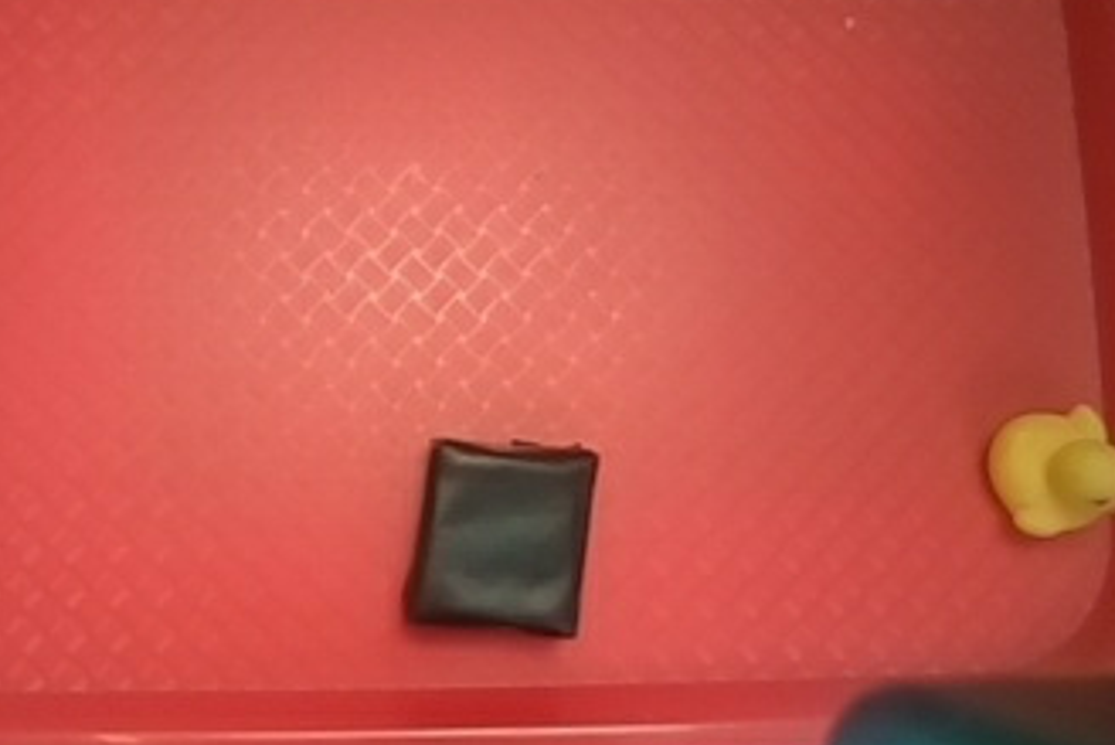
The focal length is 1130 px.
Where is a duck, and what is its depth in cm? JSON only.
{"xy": [1055, 471], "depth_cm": 29.6}
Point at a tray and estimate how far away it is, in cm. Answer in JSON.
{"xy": [616, 56], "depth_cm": 31.8}
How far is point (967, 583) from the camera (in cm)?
30.6
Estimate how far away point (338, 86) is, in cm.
31.6
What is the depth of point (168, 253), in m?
0.311
